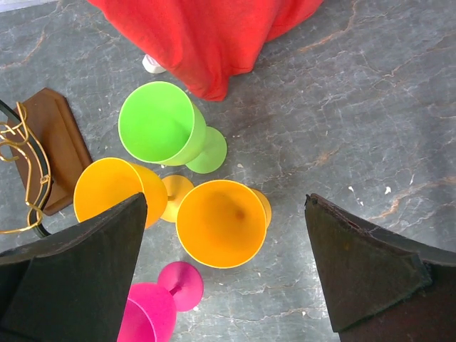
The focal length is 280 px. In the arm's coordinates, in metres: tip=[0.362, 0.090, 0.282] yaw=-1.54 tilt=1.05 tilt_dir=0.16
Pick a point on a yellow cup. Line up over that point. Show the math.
Yellow cup: pixel (224, 216)
Where the gripper would land: (253, 207)
Offset right in the image ~ -0.044 m
Offset up in the image ~ -0.011 m
Image right, in the arm's axes = (cos(yaw), sin(yaw)) = (cos(-1.54), sin(-1.54)) = (0.031, -1.000)
Image up, in the arm's axes = (-sin(yaw), cos(yaw)) = (1.000, 0.031)
Move = offset right * image right + offset up * image up = -0.044 * (0.031, -1.000) + (-0.011) * (1.000, 0.031) = (-0.012, 0.044) m
New position = tip + move = (0.362, 0.090) + (-0.012, 0.044) = (0.350, 0.134) m
Length of the move = sqrt((-0.012)**2 + 0.044**2) = 0.046 m
Already lined up (within 0.02 m)? 0.046 >= 0.02, so no
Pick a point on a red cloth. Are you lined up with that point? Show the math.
Red cloth: pixel (206, 42)
Where the gripper would land: (253, 207)
Offset right in the image ~ -0.053 m
Offset up in the image ~ 0.194 m
Image right, in the arm's axes = (cos(yaw), sin(yaw)) = (cos(-1.54), sin(-1.54)) = (0.031, -1.000)
Image up, in the arm's axes = (-sin(yaw), cos(yaw)) = (1.000, 0.031)
Move = offset right * image right + offset up * image up = -0.053 * (0.031, -1.000) + 0.194 * (1.000, 0.031) = (0.192, 0.059) m
New position = tip + move = (0.362, 0.090) + (0.192, 0.059) = (0.554, 0.149) m
Length of the move = sqrt(0.192**2 + 0.059**2) = 0.201 m
Lined up (within 0.02 m)? 0.201 >= 0.02, so no
